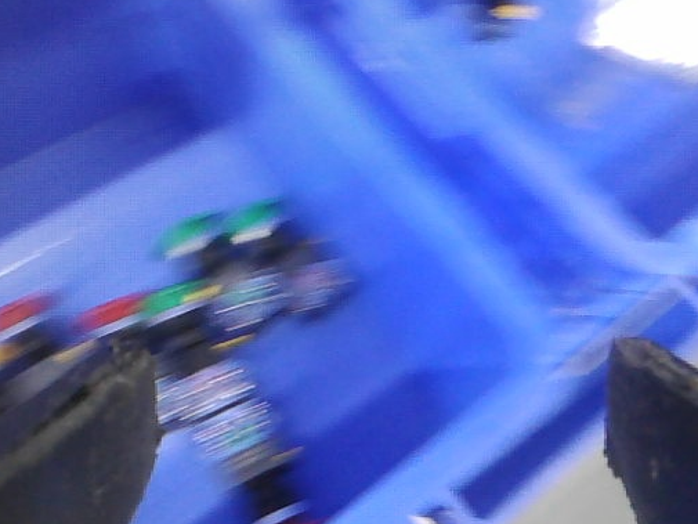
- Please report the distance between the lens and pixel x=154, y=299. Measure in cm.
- 38.9 cm
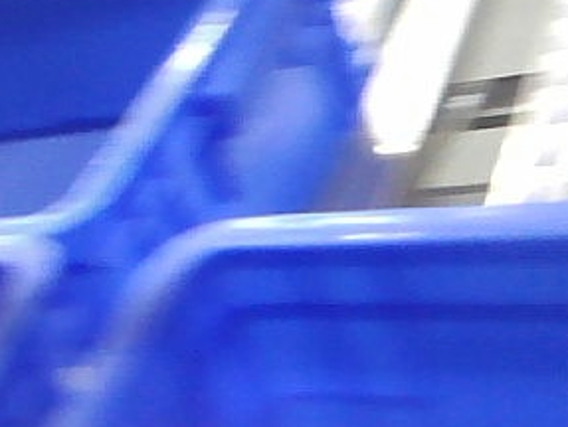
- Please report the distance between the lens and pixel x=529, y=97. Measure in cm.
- 68.4 cm
